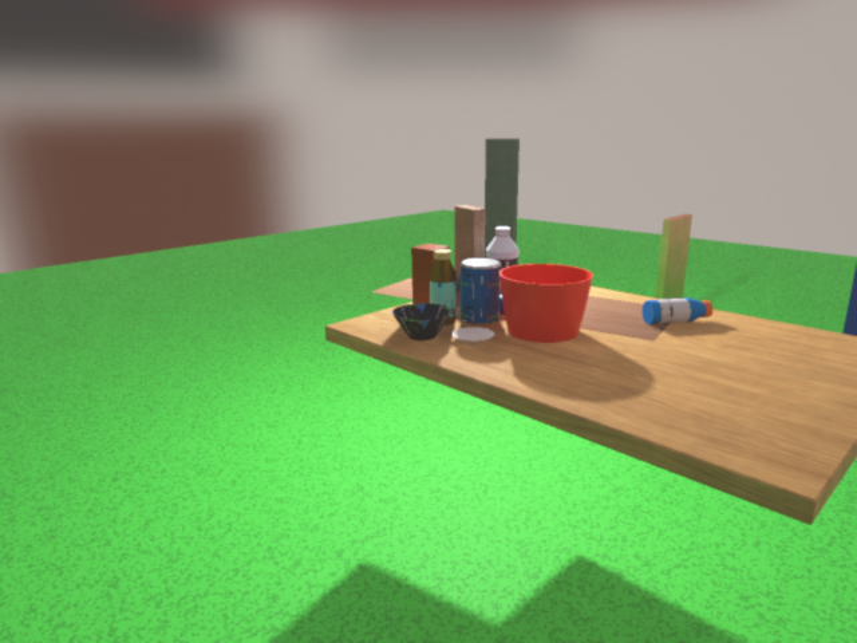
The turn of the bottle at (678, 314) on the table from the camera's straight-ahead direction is 82°.
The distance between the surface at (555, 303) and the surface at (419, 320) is 0.221 metres.
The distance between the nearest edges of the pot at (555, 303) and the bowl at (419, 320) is 0.090 metres.
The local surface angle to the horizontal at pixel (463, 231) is 90°.
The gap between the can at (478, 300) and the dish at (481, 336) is 0.045 metres.
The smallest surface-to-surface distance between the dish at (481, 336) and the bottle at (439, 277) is 0.058 metres.
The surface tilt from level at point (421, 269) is 90°.
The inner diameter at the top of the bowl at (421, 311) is 0.101 metres.
